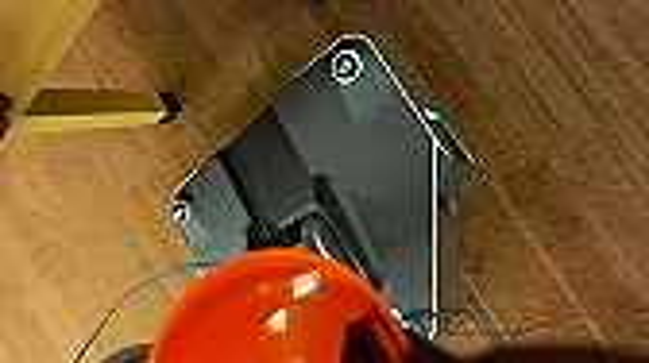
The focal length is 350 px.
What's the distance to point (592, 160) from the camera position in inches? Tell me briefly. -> Point (592, 160) appears at a camera distance of 28.0 inches.
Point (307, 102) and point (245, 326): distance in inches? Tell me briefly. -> The vector from point (307, 102) to point (245, 326) has a length of 21.4 inches.
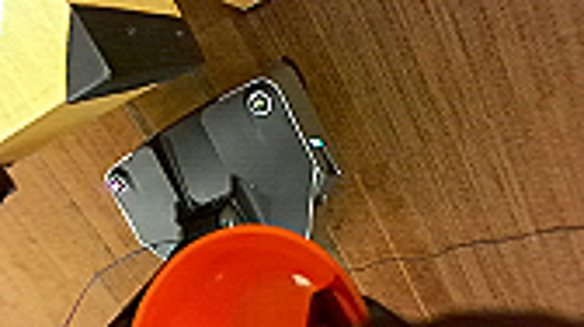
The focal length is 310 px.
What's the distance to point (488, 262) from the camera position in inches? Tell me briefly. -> Point (488, 262) appears at a camera distance of 40.5 inches.
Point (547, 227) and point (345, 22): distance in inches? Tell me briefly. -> The vector from point (547, 227) to point (345, 22) has a length of 33.7 inches.
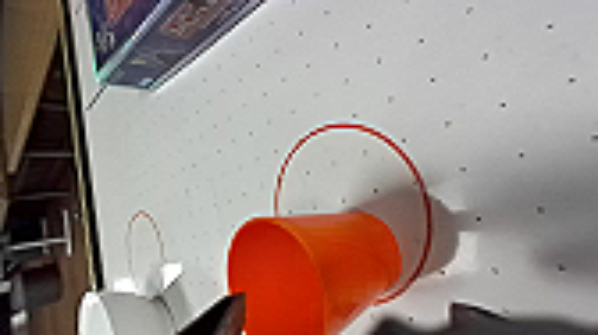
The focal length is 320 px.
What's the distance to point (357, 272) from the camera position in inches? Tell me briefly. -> Point (357, 272) appears at a camera distance of 5.8 inches.
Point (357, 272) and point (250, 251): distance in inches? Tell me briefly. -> The vector from point (357, 272) to point (250, 251) has a length of 2.4 inches.
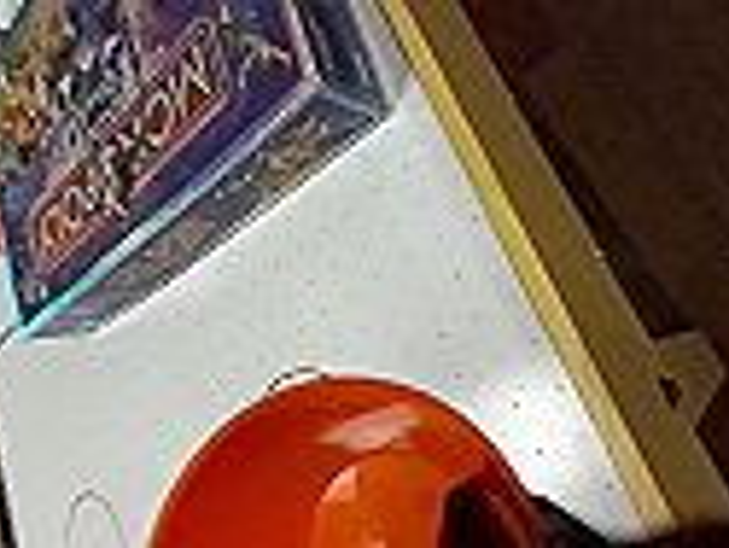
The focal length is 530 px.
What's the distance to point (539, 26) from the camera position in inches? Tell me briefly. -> Point (539, 26) appears at a camera distance of 41.0 inches.
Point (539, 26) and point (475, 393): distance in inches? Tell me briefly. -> The vector from point (539, 26) to point (475, 393) has a length of 39.1 inches.
